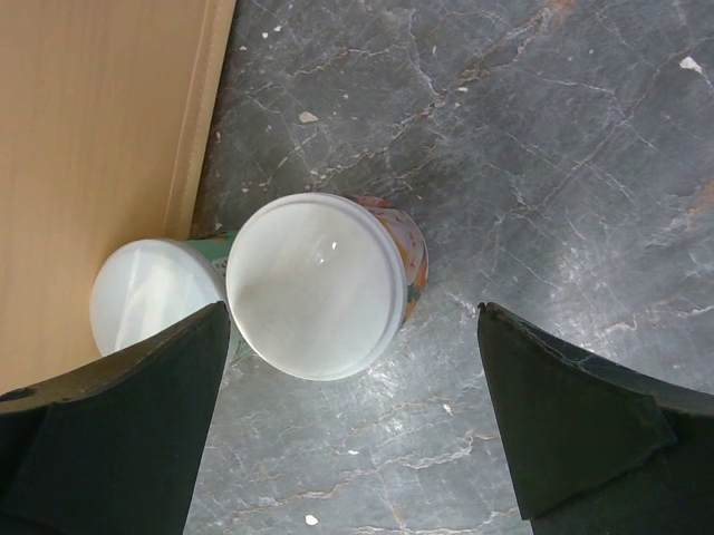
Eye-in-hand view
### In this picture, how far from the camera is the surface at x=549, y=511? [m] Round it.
Around 0.10 metres.

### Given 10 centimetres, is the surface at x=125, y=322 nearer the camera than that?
No.

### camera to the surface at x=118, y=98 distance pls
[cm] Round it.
Around 16 centimetres.

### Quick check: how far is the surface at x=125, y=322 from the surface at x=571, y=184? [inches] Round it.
Around 8 inches.

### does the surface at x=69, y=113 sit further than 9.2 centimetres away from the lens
Yes.

